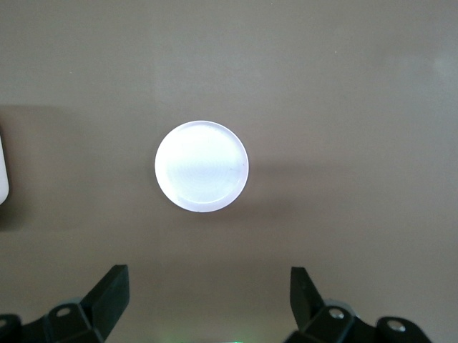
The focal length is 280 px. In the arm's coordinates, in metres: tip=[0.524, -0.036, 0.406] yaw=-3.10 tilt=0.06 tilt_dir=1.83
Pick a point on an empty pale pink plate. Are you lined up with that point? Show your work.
Empty pale pink plate: at (202, 165)
Going straight down, the gripper lands at: (220, 166)
Gap right in the picture ≈ -0.036 m
Gap up in the picture ≈ 0.003 m
Picture right, in the arm's axes = (cos(yaw), sin(yaw)) = (cos(-3.10), sin(-3.10)) = (-0.999, -0.042)
Picture up, in the arm's axes = (-sin(yaw), cos(yaw)) = (0.042, -0.999)
Move = gap right × picture right + gap up × picture up = -0.036 × (-0.999, -0.042) + 0.003 × (0.042, -0.999) = (0.036, -0.001) m
New position = tip + move = (0.524, -0.036) + (0.036, -0.001) = (0.560, -0.037) m
Length of the move = √(0.036² + (-0.001)²) = 0.036 m
Lined up (within 0.02 m)? 0.036 ≥ 0.02, so no
